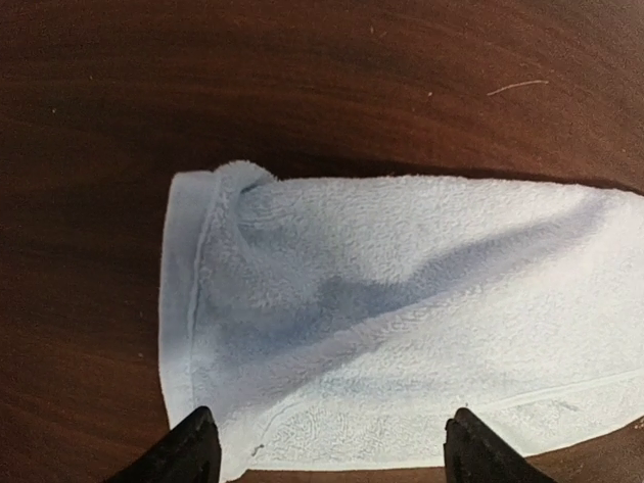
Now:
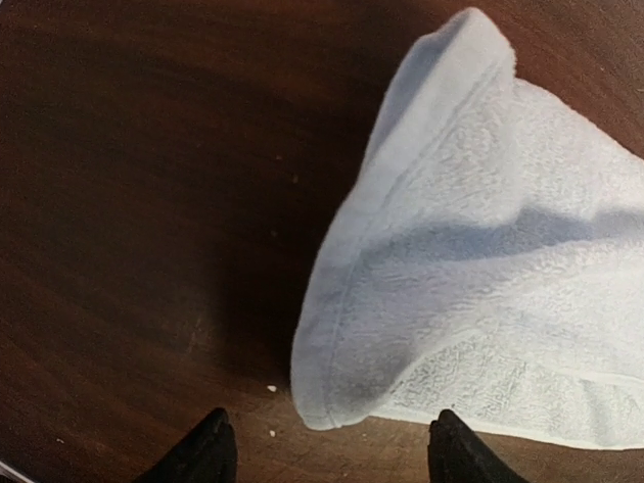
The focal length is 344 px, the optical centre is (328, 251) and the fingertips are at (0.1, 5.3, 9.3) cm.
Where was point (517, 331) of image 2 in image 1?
[347, 397]
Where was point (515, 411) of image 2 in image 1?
[394, 449]
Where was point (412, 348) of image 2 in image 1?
[248, 424]
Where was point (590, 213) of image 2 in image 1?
[405, 275]
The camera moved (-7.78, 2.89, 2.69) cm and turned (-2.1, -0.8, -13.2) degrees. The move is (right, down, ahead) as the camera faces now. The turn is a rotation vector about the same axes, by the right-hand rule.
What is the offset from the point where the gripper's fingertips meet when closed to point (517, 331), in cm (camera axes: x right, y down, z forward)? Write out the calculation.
Same point in image 1: (347, 397)
Lens distortion: too large to triangulate
Depth by eye ≈ 12.6 cm
Right of the camera ≈ 7.9 cm
Down from the camera ≈ 3.3 cm
Offset = (right, down, depth) − fingertips = (7.9, 3.3, 12.6) − (0.1, 5.3, 9.3) = (7.8, -2.0, 3.3) cm
Between the fingers? no
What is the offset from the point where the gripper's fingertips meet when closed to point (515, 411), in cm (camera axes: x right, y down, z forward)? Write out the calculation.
Same point in image 1: (394, 449)
Lens distortion: too large to triangulate
Depth by eye ≈ 14.0 cm
Right of the camera ≈ 9.2 cm
Down from the camera ≈ 7.9 cm
Offset = (right, down, depth) − fingertips = (9.2, 7.9, 14.0) − (0.1, 5.3, 9.3) = (9.1, 2.6, 4.7) cm
Between the fingers? no
